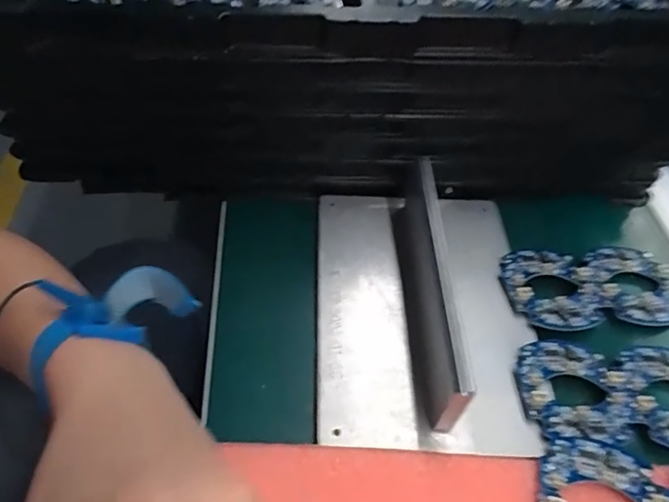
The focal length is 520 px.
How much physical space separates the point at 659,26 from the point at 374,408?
0.963ft

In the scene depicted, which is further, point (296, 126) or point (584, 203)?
point (584, 203)

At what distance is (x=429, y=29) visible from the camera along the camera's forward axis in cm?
33.1

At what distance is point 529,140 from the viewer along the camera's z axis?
39.9 centimetres

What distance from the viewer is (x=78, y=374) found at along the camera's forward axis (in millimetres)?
195

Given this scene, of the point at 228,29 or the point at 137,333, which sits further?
the point at 228,29

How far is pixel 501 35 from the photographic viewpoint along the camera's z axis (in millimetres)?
332

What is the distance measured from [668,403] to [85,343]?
330 millimetres

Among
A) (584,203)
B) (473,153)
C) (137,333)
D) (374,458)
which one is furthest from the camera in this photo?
(584,203)

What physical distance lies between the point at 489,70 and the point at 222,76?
177mm

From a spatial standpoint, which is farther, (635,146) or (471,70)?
(635,146)

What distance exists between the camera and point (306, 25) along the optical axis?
32.2 centimetres

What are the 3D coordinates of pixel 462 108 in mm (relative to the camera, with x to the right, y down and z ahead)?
(89, -100, 369)

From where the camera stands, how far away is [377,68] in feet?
1.112

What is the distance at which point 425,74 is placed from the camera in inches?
13.67

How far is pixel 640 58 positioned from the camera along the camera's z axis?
1.151ft

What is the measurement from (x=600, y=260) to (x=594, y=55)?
146 millimetres

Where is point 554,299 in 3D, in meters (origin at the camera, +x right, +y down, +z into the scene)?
(0.148, 0.033, 0.361)

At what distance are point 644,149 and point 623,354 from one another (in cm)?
16.7

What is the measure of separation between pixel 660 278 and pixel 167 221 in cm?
38.1

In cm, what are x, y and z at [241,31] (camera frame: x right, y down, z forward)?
(-5.8, -13.6, 31.9)

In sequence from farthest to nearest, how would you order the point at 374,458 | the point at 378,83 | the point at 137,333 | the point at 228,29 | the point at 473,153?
the point at 473,153
the point at 378,83
the point at 228,29
the point at 374,458
the point at 137,333

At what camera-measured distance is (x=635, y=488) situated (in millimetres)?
284
